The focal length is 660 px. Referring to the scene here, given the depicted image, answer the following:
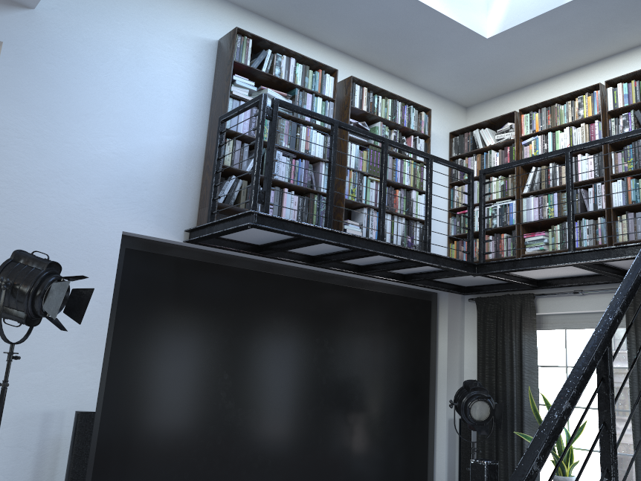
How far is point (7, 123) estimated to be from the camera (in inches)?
170

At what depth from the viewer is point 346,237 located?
15.6 feet

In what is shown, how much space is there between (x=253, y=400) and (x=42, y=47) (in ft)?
9.93

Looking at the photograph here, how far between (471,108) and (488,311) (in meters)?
2.30

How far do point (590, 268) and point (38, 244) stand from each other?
13.0 ft

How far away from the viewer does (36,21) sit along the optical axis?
451 centimetres

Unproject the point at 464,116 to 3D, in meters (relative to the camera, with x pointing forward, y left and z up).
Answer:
(7.21, -1.60, 1.38)

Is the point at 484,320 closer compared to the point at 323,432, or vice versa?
the point at 323,432

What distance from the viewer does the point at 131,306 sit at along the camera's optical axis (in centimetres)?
480

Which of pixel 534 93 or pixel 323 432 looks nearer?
pixel 323 432

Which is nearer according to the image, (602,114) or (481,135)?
(602,114)

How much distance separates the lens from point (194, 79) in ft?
17.1

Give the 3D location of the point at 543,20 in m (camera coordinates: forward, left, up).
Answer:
(5.40, -1.88, 1.85)

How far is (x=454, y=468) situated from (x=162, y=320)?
3.28 m

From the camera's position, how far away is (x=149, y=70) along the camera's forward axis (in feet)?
16.3

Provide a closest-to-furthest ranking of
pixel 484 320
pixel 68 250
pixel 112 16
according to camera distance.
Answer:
pixel 68 250, pixel 112 16, pixel 484 320

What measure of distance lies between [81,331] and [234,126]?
72.4 inches

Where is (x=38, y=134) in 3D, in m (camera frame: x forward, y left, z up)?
(4.43, 1.88, 0.71)

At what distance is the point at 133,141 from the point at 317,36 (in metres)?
2.08

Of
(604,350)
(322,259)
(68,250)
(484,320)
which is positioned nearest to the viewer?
(604,350)

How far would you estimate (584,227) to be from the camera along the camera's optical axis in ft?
18.2

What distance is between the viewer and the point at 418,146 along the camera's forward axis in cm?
630

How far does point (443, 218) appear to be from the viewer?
22.2ft
